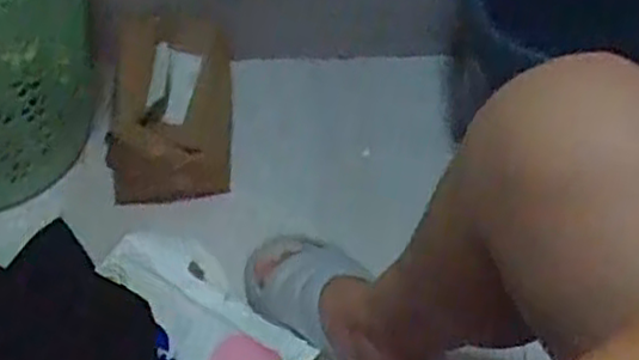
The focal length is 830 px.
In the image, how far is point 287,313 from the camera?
86.3 cm

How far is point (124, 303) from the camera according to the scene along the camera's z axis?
32.34 inches

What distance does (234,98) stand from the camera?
1147 mm

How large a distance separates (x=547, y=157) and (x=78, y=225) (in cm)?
76.9

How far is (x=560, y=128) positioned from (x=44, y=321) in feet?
1.812

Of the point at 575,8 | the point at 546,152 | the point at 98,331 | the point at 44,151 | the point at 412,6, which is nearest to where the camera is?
the point at 546,152

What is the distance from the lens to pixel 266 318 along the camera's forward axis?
2.841 feet

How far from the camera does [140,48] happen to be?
1123 mm

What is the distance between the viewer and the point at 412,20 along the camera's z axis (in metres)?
1.338

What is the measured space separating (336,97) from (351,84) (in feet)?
0.098

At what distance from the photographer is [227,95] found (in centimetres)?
113.9

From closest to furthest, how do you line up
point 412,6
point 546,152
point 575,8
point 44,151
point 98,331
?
point 546,152 < point 98,331 < point 44,151 < point 575,8 < point 412,6

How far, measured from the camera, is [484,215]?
46.0cm

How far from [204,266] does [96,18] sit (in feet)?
1.292

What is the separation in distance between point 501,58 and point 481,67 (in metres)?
0.041

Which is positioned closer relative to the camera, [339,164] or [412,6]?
[339,164]

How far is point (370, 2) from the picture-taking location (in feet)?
4.380

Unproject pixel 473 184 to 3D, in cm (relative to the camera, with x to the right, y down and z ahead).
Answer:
(8.6, 0.3, 47.3)

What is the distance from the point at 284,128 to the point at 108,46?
0.860 feet

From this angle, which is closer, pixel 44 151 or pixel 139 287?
pixel 139 287

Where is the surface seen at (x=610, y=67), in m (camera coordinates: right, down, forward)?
(0.144, -0.055, 0.423)

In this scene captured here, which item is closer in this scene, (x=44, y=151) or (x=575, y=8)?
(x=44, y=151)

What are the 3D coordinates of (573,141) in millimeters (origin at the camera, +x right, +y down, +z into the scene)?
(126, -19, 421)
